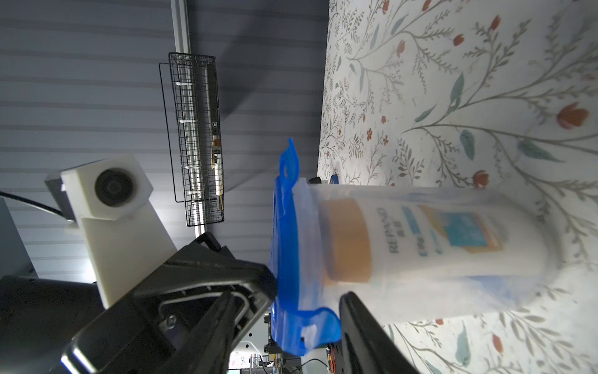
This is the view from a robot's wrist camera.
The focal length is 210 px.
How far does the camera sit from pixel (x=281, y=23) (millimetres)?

559 mm

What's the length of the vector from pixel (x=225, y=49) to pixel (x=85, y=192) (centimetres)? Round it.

57 cm

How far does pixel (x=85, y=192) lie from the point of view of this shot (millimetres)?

109 mm

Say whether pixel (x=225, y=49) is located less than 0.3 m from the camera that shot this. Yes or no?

no

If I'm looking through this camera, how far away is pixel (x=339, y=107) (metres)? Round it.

0.44 m

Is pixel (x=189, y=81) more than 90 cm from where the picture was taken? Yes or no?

no

